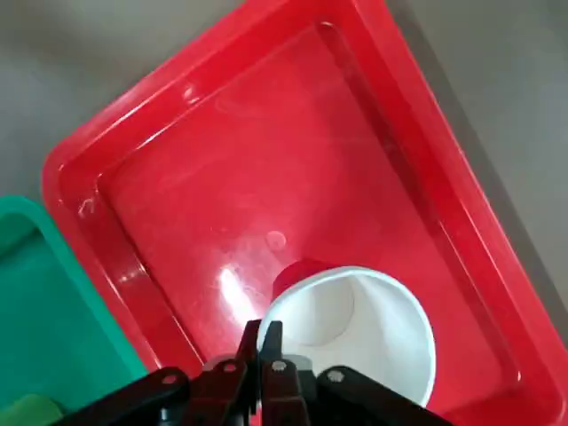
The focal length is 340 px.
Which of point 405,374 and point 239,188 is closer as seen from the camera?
point 405,374

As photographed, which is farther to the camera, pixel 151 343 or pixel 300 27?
pixel 151 343

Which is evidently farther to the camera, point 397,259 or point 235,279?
point 235,279

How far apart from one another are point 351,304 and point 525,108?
16.2 centimetres

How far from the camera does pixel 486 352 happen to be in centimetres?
23.8

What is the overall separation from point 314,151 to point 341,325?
114 millimetres

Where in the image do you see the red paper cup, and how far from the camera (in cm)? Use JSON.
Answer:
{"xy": [355, 328], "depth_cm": 18.1}

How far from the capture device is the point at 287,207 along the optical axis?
0.245m

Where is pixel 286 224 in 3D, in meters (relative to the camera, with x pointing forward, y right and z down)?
(0.247, 0.001, 0.007)

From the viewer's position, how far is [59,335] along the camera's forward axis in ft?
0.997

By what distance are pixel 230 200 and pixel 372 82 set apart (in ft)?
0.409

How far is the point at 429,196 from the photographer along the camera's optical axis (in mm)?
226

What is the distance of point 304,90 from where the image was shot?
8.98 inches

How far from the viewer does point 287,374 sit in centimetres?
10.3

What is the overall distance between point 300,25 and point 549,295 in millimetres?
241

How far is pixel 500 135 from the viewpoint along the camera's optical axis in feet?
0.705

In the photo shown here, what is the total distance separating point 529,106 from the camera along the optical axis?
0.687ft

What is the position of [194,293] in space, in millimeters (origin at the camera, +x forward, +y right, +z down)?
(271, -71, 62)
